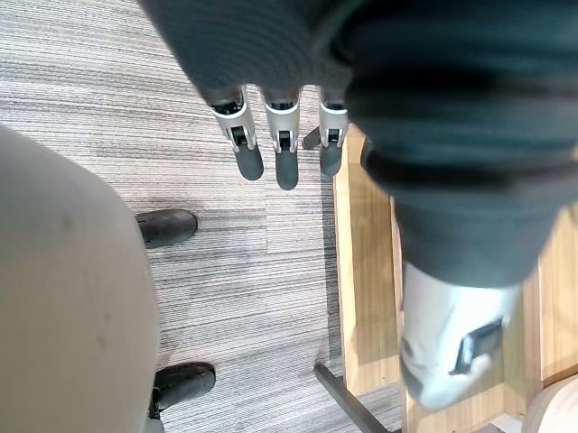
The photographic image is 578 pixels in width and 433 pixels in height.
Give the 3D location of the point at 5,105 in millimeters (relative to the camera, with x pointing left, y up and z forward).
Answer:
(453, 183, 416)

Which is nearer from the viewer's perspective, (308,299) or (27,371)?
(27,371)

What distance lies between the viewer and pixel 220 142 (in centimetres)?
53.6

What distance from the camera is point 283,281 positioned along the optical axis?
59.2cm

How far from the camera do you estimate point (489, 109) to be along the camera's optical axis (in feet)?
0.13

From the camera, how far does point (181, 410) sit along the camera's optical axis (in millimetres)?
517

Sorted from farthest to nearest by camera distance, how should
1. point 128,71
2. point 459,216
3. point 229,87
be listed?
1. point 128,71
2. point 229,87
3. point 459,216

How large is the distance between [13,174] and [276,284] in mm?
491

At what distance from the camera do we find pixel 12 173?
0.428ft

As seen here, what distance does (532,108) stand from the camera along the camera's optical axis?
37 mm

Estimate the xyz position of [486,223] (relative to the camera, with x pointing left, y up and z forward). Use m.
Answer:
(-0.032, 0.000, 0.046)

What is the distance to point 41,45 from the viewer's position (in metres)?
0.43

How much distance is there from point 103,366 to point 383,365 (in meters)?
0.56

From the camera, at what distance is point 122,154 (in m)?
0.47

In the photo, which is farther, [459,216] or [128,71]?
[128,71]

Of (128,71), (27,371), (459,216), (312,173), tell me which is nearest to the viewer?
(459,216)

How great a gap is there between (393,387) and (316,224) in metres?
0.49

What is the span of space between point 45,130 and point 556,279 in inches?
27.04

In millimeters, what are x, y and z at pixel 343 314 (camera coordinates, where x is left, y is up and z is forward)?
(-94, -183, 541)

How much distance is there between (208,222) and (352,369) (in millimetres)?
411

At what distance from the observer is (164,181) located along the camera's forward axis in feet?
1.64

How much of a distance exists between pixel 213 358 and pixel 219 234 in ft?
0.81

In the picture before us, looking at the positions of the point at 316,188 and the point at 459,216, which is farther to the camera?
the point at 316,188
